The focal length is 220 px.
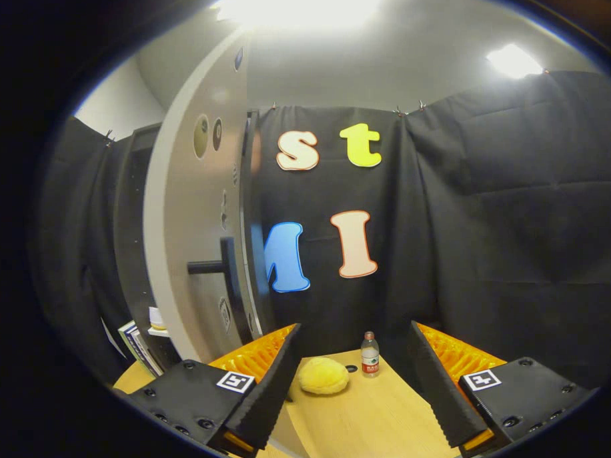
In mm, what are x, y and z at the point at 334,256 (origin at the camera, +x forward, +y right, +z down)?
(888, 117, 129)

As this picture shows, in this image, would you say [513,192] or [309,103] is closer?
[513,192]

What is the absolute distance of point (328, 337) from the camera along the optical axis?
2.776 feet

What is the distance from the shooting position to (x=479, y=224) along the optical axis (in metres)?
0.565

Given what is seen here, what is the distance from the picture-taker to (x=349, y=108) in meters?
0.992

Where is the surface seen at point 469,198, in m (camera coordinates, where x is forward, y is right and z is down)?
(0.605, 0.566, -0.138)

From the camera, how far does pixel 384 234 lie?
0.894 meters

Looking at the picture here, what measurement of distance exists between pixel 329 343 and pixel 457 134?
1152 millimetres

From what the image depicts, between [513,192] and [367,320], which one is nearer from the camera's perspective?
[513,192]

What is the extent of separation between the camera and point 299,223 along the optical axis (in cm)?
90.4

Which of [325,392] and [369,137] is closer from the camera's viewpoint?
[325,392]

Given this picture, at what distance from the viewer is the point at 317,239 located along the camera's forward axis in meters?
0.898

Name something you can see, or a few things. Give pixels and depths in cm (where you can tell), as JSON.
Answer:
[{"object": "small water bottle", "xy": [371, 355]}, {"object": "black cloth wall", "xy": [527, 226], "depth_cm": 38.6}, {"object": "fuzzy yellow shoe", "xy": [323, 377], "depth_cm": 53.5}, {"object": "black handle", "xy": [211, 266]}, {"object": "cabinet", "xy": [133, 247]}]

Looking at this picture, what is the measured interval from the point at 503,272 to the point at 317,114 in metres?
1.131

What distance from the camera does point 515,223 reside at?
1.403 ft

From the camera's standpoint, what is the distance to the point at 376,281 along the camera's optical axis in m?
0.875

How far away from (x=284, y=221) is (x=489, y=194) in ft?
2.577

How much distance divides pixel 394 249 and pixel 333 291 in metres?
0.327
